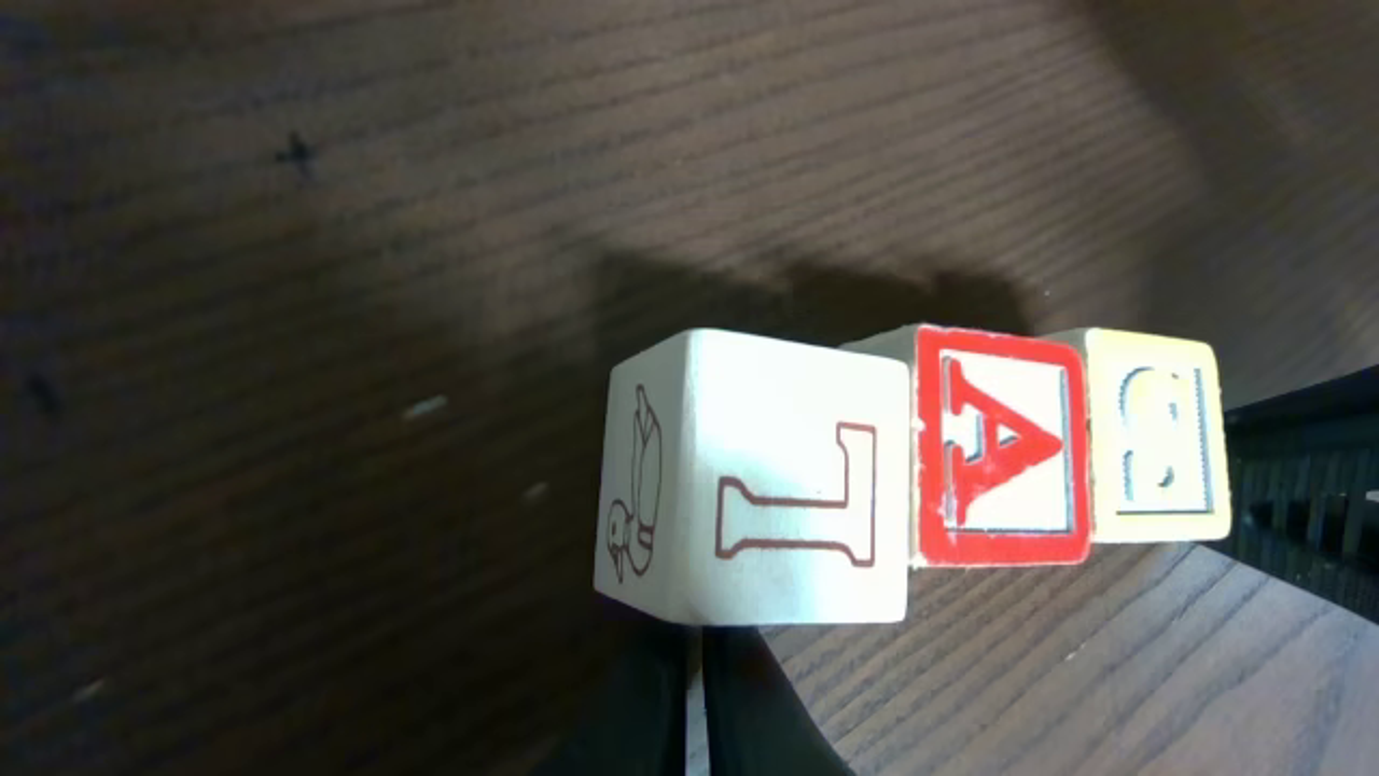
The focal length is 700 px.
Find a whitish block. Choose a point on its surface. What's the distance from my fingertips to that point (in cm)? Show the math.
Where the fingertips would meet: at (687, 637), depth ≈ 9.5 cm
Whitish block: at (1160, 488), depth ≈ 10.1 cm
Forward = object depth − fingertip depth = 10.1 − 9.5 = 0.6 cm
Right of the fingertips ≈ 6.9 cm
Down from the fingertips ≈ -1.9 cm
Distance = √(forward² + right² + down²) = √(0.6² + 6.9² + (-1.9)²) = 7.2 cm
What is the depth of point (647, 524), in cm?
7.8
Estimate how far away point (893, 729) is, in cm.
11.3
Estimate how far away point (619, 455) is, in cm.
8.8
